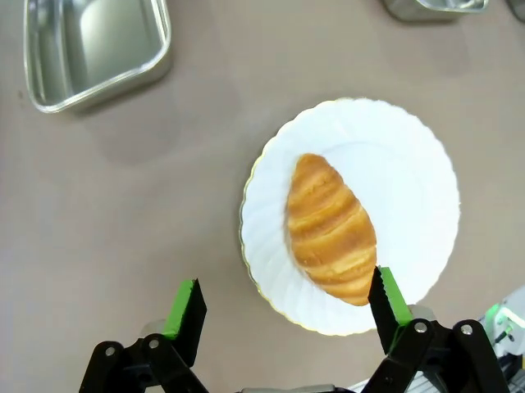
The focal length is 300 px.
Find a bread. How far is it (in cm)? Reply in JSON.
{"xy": [330, 230], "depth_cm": 23.1}
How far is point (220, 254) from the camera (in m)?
0.262
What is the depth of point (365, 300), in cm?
25.2
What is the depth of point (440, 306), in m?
0.302
